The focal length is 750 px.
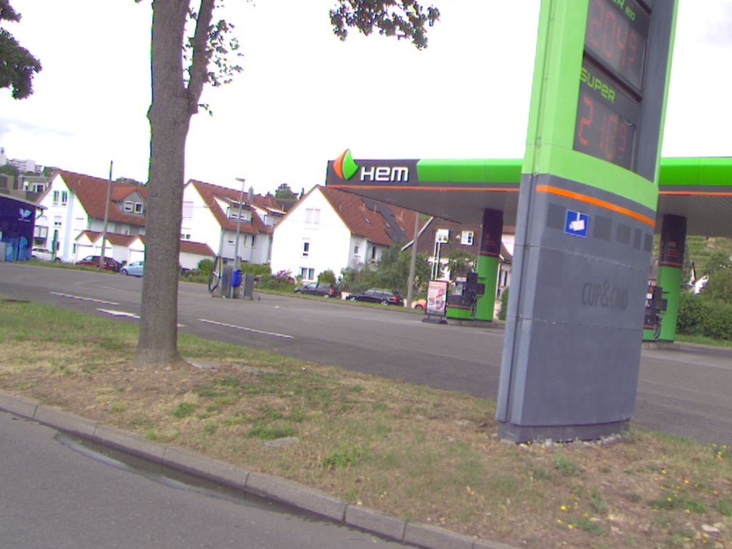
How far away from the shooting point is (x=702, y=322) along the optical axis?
52.5 metres

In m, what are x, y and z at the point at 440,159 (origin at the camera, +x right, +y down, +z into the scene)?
(2.62, -3.82, 25.86)

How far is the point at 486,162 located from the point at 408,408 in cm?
1791

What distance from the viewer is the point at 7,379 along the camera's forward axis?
29.4 ft

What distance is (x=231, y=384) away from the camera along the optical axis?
8.42 m

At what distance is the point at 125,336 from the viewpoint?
12.5 metres

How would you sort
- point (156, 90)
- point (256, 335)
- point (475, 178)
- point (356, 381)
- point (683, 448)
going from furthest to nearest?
1. point (475, 178)
2. point (256, 335)
3. point (356, 381)
4. point (156, 90)
5. point (683, 448)

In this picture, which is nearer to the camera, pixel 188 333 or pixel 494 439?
pixel 494 439

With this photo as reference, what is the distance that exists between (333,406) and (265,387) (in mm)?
1253

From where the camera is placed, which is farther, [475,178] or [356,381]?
[475,178]

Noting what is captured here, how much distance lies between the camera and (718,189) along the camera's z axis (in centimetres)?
1950

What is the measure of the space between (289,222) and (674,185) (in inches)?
2246

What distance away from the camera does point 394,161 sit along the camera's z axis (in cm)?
2718

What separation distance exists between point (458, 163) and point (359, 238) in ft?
152

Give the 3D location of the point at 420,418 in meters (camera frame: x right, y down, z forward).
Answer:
(0.53, 1.34, 7.18)

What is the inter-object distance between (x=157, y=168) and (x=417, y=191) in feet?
61.2

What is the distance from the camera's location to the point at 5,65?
22.5m

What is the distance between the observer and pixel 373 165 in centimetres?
2789

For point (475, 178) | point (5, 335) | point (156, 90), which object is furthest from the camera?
point (475, 178)

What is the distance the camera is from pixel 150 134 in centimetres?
926

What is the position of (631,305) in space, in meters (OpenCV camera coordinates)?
(2.62, 0.29, 7.08)

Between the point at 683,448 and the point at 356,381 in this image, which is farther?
the point at 356,381

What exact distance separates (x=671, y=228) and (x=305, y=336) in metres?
14.6
